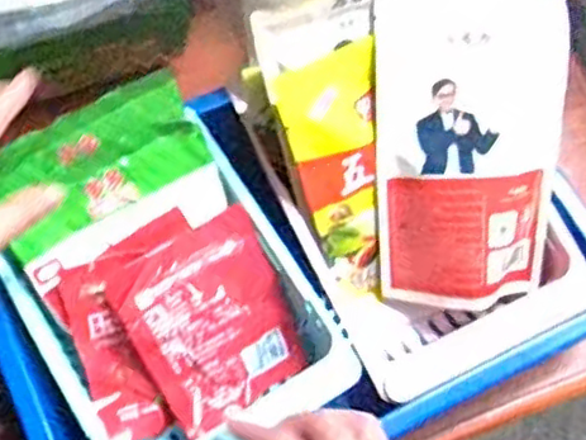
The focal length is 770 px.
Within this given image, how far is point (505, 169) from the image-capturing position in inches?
18.86

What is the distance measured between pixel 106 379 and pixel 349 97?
0.225 meters

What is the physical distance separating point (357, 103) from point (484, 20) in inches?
3.39

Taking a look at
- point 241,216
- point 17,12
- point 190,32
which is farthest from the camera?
point 190,32

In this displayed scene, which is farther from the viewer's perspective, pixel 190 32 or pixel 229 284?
pixel 190 32

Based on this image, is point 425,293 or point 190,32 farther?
point 190,32

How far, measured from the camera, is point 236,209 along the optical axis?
1.585 feet

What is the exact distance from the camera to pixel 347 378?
0.458m

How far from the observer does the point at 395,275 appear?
0.508 m

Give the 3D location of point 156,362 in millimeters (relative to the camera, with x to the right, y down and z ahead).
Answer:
(-82, 85, 462)

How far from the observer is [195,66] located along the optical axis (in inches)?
22.56

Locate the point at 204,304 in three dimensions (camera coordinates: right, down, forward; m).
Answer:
(-0.055, 0.052, 0.475)

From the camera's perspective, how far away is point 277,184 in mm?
495

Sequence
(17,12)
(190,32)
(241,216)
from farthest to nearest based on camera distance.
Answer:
(190,32) > (241,216) > (17,12)

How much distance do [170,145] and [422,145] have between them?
0.154 m

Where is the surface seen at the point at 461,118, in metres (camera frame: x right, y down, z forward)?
(0.101, -0.061, 0.471)

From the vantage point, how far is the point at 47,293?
1.506 ft

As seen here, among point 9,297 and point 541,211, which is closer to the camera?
point 9,297

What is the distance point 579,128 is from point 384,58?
0.665ft

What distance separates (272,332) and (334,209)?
88 mm

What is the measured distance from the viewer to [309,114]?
452 mm

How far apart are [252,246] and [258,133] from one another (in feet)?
0.237

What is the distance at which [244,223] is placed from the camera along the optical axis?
0.485 m
